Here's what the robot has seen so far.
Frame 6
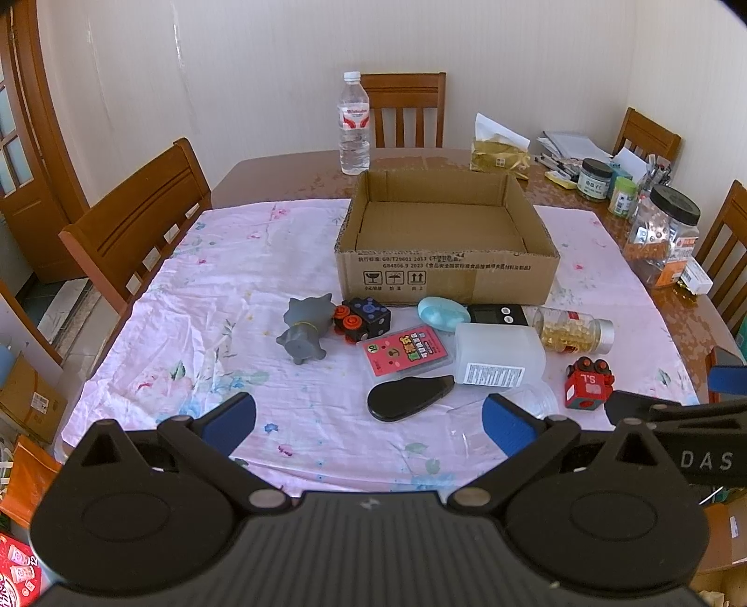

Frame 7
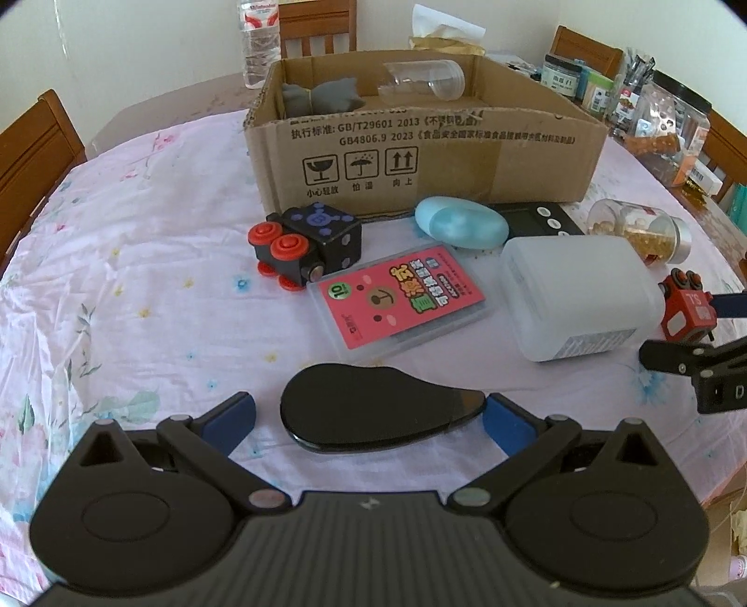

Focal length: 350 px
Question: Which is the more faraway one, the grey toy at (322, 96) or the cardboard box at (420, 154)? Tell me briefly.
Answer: The grey toy, I'd say.

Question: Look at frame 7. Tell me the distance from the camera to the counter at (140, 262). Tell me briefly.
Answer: 0.202 metres.

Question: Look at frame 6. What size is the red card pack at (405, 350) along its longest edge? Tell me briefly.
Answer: It's 0.078 metres long.

